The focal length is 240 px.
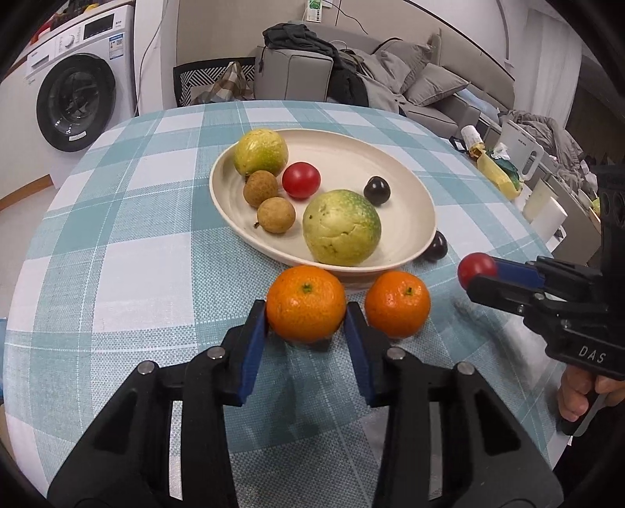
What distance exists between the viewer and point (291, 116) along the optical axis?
1.179 feet

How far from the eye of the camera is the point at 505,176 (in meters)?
0.477

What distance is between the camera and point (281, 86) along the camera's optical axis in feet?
2.704

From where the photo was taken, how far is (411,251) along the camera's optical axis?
164 mm

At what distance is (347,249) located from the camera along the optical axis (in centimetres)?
13.4

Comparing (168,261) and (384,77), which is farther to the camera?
(384,77)

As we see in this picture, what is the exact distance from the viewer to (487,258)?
12.6cm

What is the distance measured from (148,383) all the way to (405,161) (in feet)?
1.182

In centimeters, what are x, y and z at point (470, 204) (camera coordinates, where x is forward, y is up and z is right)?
(27.1, 5.6, 22.7)

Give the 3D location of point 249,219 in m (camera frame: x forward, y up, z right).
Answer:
(0.180, 0.020, -0.043)

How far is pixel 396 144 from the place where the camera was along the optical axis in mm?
351

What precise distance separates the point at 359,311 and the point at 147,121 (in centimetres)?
43.9

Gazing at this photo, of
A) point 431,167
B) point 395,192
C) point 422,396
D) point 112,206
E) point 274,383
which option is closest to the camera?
point 422,396

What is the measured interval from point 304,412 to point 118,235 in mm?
186

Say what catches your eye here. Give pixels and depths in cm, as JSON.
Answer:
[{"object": "cream plate", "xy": [388, 160], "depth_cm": 24.5}, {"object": "red tomato", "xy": [301, 180], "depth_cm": 18.8}, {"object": "orange", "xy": [306, 301], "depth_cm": 10.4}, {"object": "grey sofa", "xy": [430, 78], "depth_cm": 107.7}]

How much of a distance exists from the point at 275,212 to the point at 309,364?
9.8 centimetres

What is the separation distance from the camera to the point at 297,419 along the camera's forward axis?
98mm

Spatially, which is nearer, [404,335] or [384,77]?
[404,335]
